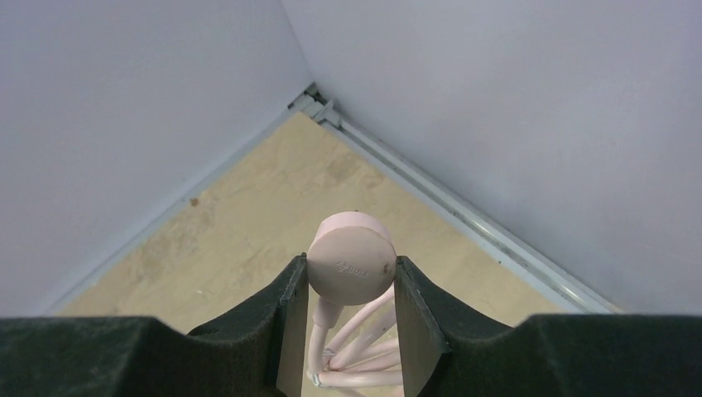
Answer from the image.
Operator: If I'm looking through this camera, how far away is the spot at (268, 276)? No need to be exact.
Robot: 46cm.
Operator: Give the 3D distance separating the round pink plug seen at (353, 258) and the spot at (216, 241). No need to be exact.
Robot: 42cm.
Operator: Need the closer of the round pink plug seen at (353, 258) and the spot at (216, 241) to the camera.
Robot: The round pink plug seen at (353, 258).
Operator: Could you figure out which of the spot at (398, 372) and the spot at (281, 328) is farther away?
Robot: The spot at (398, 372).
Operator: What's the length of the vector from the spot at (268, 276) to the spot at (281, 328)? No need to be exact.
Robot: 40cm.
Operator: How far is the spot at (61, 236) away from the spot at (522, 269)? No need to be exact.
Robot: 61cm.
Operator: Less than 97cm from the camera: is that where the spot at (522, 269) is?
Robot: Yes.
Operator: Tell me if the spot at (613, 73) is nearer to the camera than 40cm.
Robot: Yes.
